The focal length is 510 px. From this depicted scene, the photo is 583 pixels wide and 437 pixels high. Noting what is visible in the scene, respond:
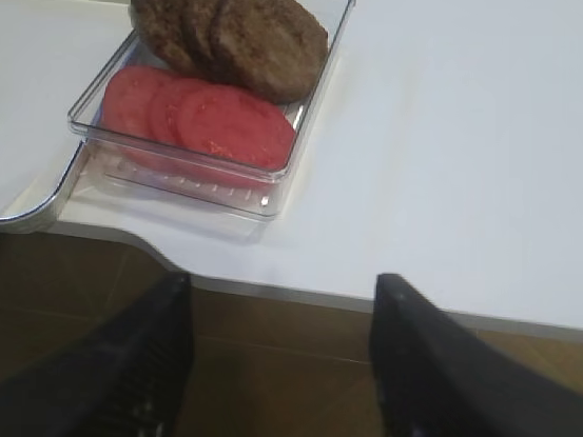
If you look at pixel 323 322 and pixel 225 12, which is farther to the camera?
pixel 323 322

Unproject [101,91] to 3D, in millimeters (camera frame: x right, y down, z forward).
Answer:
(-124, -84, 336)

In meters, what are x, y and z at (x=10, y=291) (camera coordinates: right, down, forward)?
(-0.629, 0.162, 1.156)

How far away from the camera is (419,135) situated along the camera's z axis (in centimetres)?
37.0

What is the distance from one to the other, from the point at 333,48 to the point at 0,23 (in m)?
0.276

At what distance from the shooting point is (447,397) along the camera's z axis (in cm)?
7.5

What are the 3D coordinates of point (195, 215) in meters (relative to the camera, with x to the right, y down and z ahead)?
(-0.060, -0.002, 0.323)

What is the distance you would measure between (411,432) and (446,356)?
2.1cm

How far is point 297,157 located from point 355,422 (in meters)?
0.836

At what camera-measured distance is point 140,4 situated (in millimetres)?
338

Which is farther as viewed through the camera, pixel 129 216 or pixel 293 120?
pixel 293 120

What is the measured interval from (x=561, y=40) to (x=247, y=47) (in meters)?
0.279

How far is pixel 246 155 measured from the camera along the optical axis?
0.312m

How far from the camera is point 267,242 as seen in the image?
0.315 metres

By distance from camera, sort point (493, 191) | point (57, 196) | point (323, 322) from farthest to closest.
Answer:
point (323, 322), point (493, 191), point (57, 196)

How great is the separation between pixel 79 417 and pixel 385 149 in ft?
1.059

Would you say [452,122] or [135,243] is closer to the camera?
[135,243]

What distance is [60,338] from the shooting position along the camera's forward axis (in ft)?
3.612

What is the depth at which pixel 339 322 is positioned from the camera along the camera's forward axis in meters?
1.154

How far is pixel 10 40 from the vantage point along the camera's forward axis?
41.0cm

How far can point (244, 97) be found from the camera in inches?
13.21

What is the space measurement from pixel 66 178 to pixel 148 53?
113mm

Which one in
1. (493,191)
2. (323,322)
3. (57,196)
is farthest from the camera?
(323,322)
